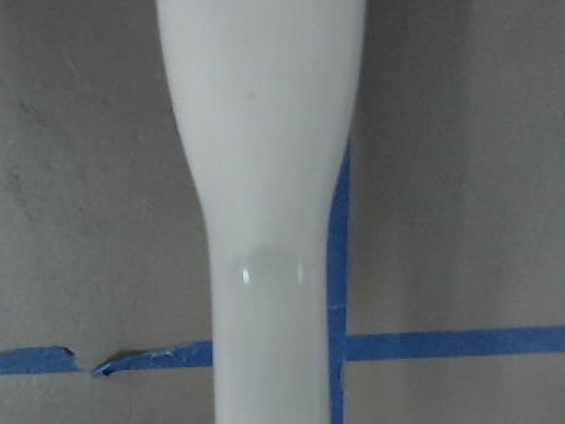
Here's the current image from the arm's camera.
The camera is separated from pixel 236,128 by 13.0cm.
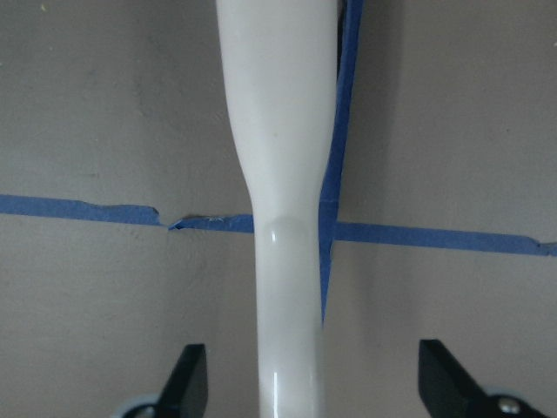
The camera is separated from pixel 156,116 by 18.7cm.
